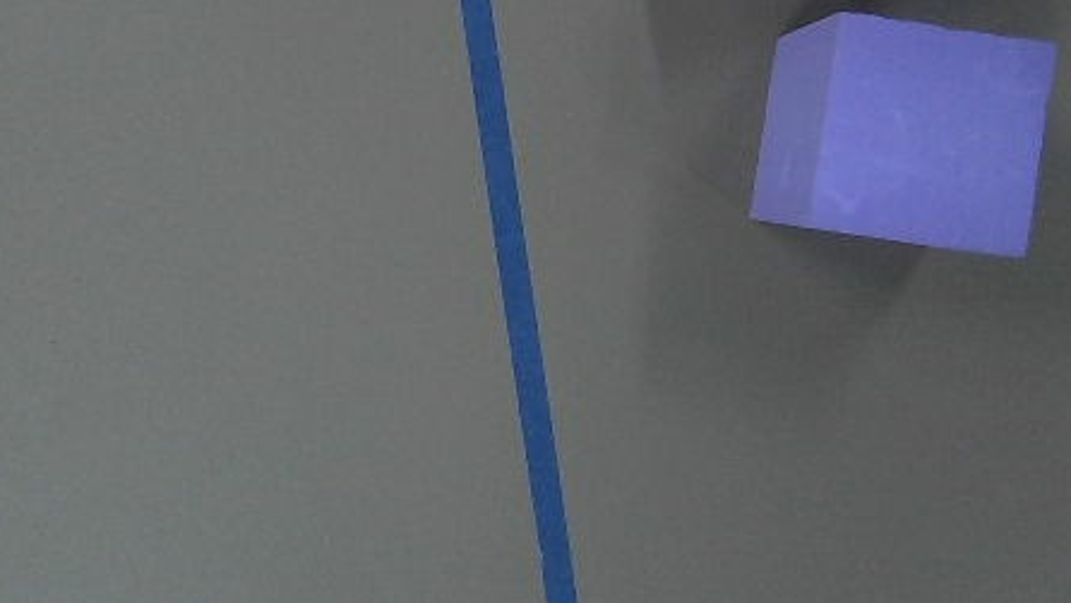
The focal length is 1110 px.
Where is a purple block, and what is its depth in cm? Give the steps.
Location: (904, 126)
Endpoints: (766, 110), (1039, 151)
Apparent size = √((1039 − 766)² + (151 − 110)²) = 276 px
True size ≈ 8.0 cm
Depth = focal length × true size ÷ apparent size = 1110 × 8.0 ÷ 276 = 32.2 cm
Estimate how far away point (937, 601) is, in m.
0.37
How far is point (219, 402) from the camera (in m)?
0.37
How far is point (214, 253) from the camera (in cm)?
37.2
